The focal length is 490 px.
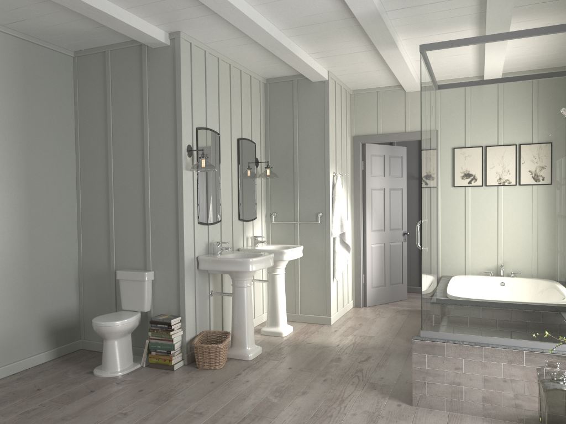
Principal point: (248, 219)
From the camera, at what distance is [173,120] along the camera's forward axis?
4.09 metres

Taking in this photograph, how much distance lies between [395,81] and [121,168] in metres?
3.45

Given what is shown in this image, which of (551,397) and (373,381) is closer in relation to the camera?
(551,397)

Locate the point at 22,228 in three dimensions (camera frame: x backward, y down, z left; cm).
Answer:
(-403, 7, 187)

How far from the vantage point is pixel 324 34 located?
414 centimetres

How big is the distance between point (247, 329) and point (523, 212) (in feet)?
7.73

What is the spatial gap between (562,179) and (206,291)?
9.39 feet

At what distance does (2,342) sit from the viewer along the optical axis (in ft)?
12.7

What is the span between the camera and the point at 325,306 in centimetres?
542

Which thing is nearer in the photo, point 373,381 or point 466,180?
point 466,180

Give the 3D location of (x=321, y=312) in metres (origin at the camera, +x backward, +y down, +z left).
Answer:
(-5.44, 1.03, -0.81)

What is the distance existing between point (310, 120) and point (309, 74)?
545 mm

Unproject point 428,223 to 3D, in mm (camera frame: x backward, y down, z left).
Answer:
(-3173, 24, -1168)

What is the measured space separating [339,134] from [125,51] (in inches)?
103

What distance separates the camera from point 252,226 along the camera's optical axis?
532 centimetres

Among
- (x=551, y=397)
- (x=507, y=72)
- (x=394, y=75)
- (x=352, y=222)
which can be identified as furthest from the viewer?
(x=352, y=222)

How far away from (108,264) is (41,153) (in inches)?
44.2

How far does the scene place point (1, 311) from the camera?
385 centimetres

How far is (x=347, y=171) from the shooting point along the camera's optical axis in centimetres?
603

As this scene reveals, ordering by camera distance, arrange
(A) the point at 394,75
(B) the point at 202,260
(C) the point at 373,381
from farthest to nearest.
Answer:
(A) the point at 394,75 → (B) the point at 202,260 → (C) the point at 373,381

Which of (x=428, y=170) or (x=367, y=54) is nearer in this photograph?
(x=428, y=170)

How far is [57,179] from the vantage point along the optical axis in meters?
4.36

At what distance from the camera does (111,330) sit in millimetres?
3845
